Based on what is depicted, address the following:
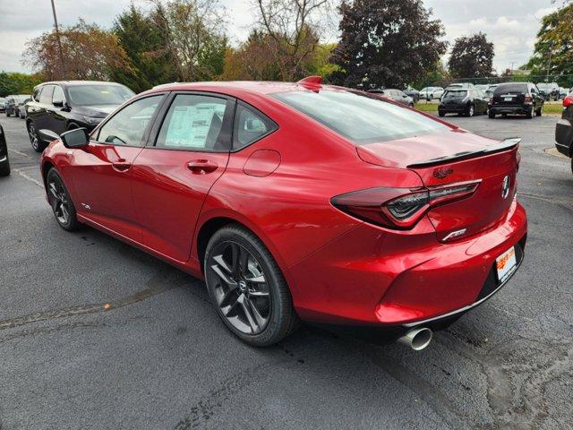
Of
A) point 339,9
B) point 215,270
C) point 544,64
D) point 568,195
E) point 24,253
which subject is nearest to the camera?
point 215,270

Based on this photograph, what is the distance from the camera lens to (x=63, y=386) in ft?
7.43

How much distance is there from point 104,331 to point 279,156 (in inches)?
63.9

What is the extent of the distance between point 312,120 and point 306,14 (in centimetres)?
2525

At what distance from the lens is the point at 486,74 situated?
62.0 metres

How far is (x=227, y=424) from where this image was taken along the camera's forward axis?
2002mm

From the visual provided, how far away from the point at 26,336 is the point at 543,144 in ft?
39.6

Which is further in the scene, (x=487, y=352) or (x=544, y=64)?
(x=544, y=64)

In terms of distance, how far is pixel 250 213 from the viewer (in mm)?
2277

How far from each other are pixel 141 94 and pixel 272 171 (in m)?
1.75

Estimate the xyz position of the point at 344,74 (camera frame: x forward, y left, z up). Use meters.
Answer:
(34.44, -4.60, 11.16)

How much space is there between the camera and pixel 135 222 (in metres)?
3.34

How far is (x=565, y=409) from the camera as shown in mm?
2039

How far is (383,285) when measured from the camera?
188 centimetres

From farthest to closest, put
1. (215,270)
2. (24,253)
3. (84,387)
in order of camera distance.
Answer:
1. (24,253)
2. (215,270)
3. (84,387)

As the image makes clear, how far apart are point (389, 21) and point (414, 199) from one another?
114 ft

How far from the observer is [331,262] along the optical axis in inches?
78.7

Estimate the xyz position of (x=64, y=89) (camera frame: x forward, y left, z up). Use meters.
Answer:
(9.99, 5.14, 2.91)

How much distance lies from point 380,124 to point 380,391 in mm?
1487

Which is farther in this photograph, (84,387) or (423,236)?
(84,387)

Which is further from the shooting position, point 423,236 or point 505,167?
point 505,167

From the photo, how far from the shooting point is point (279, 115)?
2.40m

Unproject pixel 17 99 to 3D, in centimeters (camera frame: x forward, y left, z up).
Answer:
(2988, 1860, 795)
